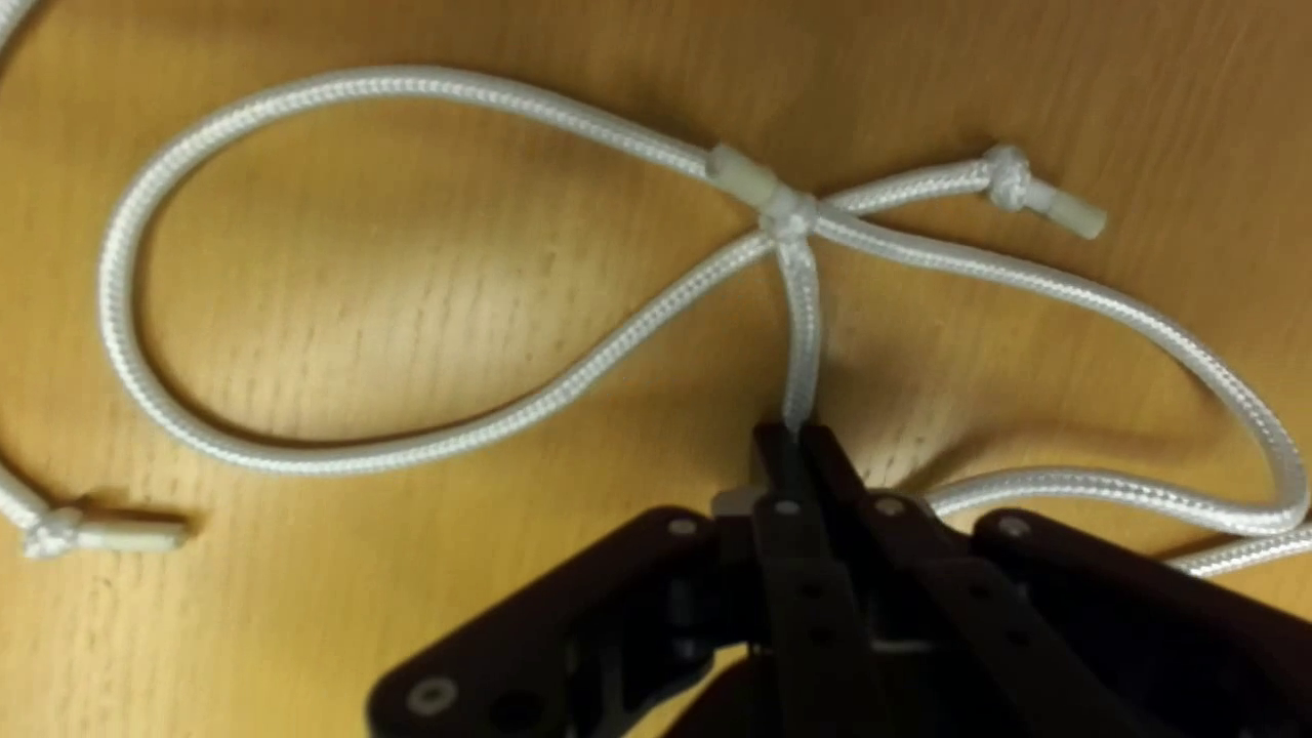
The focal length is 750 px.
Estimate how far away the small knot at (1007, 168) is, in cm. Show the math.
True span: about 1.3 cm
Edge pixels: (1005, 145), (1012, 210)
Span in pixels = sqrt((1012 - 1005)^2 + (210 - 145)^2) = 65 px
Depth = focal length * true span / span in pixels = 750 * 1.3 / 65 = 15.0 cm
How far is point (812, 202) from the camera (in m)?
0.158
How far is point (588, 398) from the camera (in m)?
0.169
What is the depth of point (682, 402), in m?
0.170
